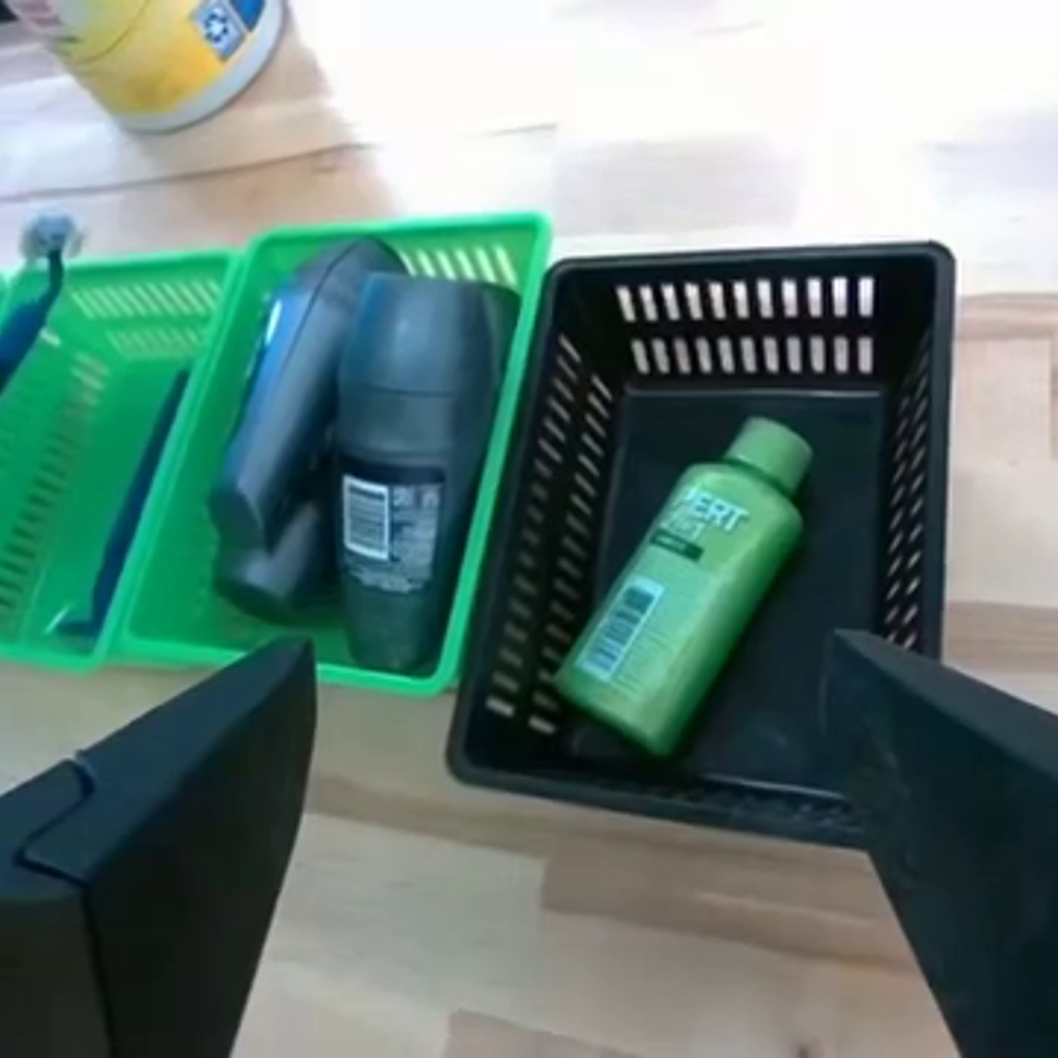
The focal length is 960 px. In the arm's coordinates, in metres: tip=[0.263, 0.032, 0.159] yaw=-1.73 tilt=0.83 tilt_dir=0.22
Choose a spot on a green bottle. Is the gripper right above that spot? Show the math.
Green bottle: at (683, 601)
Spot straight below the gripper: (752, 800)
Error right in the picture ~ -0.017 m
Error up in the picture ~ 0.056 m
Picture right, in the arm's axes = (cos(yaw), sin(yaw)) = (cos(-1.73), sin(-1.73)) = (-0.159, -0.987)
Picture up, in the arm's axes = (-sin(yaw), cos(yaw)) = (0.987, -0.159)
Move = error right * picture right + error up * picture up = -0.017 * (-0.159, -0.987) + 0.056 * (0.987, -0.159) = (0.058, 0.008) m
Goal = tip + move = (0.263, 0.032) + (0.058, 0.008) = (0.321, 0.040) m
Distance to move = sqrt(0.058**2 + 0.008**2) = 0.059 m
Lined up (within 0.02 m)? 0.059 >= 0.02, so no
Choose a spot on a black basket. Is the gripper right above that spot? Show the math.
Black basket: at (903, 295)
Spot straight below the gripper: (752, 800)
Error right in the picture ~ 0.052 m
Error up in the picture ~ 0.131 m
Picture right, in the arm's axes = (cos(yaw), sin(yaw)) = (cos(-1.73), sin(-1.73)) = (-0.159, -0.987)
Picture up, in the arm's axes = (-sin(yaw), cos(yaw)) = (0.987, -0.159)
Move = error right * picture right + error up * picture up = 0.052 * (-0.159, -0.987) + 0.131 * (0.987, -0.159) = (0.121, -0.072) m
Goal = tip + move = (0.263, 0.032) + (0.121, -0.072) = (0.384, -0.040) m
Distance to move = sqrt(0.121**2 + (-0.072)**2) = 0.141 m
Lined up (within 0.02 m)? 0.141 >= 0.02, so no
